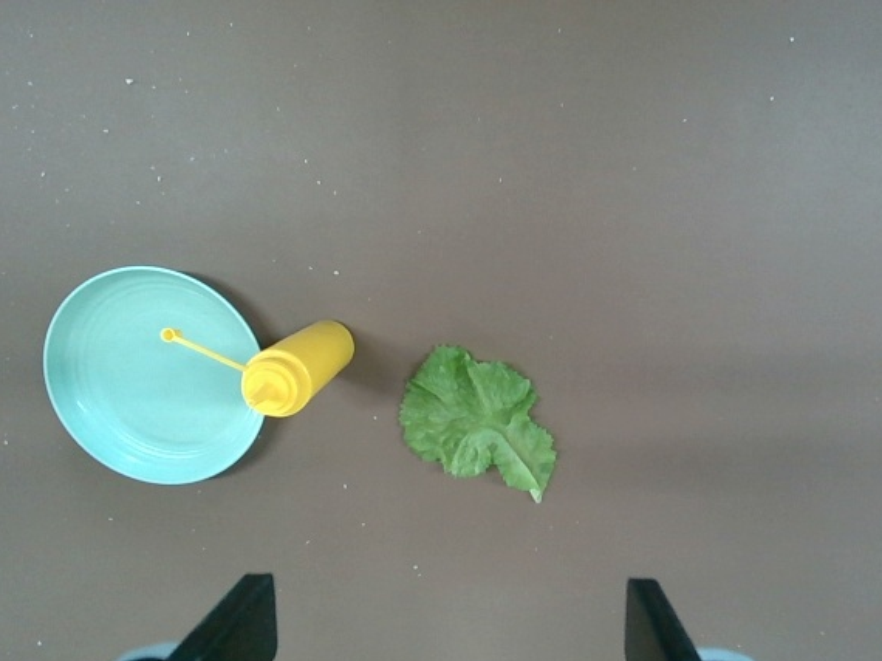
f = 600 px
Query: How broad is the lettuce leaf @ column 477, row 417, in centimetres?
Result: approximately 15 centimetres
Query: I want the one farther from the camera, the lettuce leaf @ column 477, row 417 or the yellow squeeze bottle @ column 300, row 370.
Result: the lettuce leaf
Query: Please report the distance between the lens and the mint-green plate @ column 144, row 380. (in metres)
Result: approximately 0.55 metres
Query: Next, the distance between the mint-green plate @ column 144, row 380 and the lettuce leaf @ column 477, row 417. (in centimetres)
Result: approximately 31 centimetres
